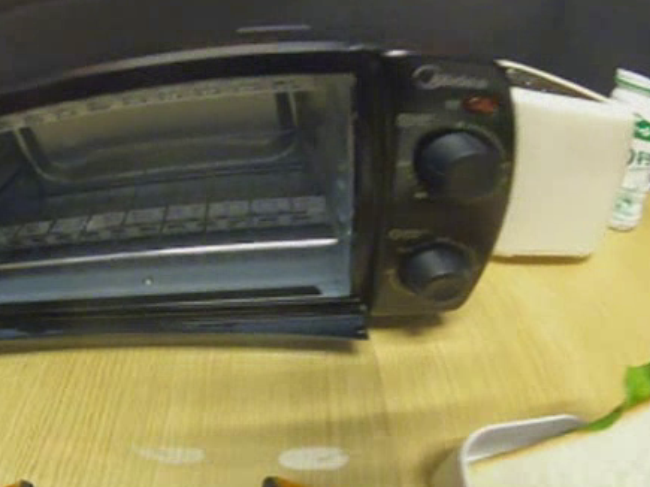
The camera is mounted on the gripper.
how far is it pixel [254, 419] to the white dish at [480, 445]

About 0.120m.

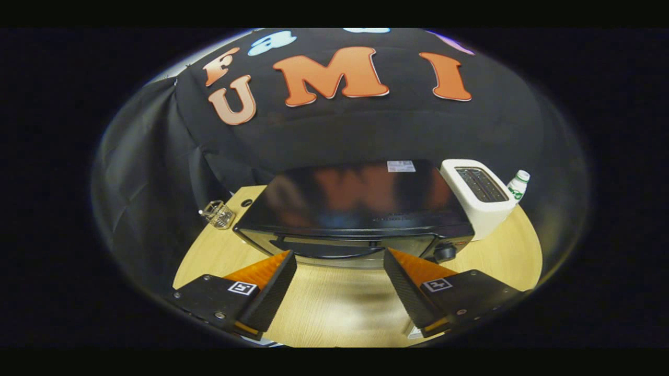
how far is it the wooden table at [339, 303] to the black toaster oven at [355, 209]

About 0.239m.

